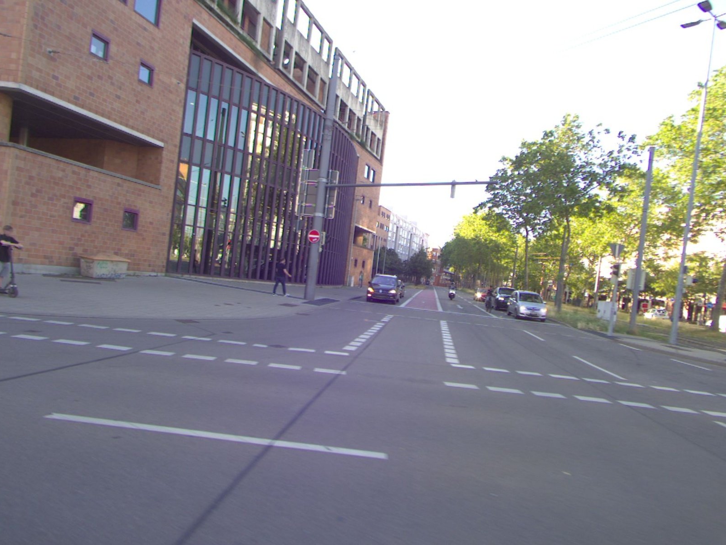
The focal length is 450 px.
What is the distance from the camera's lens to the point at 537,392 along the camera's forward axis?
7.25 metres

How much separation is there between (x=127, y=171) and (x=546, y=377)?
22137 millimetres

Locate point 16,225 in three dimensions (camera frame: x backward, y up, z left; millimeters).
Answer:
(-16593, 1625, 12696)

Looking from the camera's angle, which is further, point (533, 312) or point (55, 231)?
point (533, 312)

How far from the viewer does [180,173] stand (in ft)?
89.5

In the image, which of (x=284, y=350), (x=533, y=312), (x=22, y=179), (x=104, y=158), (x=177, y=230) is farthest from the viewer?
(x=177, y=230)

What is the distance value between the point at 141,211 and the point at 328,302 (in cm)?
998

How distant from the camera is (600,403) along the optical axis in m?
6.83

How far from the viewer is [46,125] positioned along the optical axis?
20388 mm

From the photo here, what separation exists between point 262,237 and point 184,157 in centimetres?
616

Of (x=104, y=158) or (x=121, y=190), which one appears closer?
(x=121, y=190)

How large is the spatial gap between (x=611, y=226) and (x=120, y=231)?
157ft

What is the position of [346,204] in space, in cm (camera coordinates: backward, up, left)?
(-3780, 550, 137)

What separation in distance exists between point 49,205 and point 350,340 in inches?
559

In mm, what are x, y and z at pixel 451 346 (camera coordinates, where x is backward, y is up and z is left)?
(-11861, -1909, -2354)

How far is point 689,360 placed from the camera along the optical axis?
1413cm

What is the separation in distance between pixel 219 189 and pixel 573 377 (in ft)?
70.9

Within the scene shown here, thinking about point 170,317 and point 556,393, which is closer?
point 556,393

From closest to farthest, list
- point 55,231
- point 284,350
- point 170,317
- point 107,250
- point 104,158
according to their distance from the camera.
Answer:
1. point 284,350
2. point 170,317
3. point 55,231
4. point 107,250
5. point 104,158

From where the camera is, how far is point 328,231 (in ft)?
112

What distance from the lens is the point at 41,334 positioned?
7768mm

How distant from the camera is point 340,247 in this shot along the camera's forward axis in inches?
1485

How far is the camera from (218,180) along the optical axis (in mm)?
28636
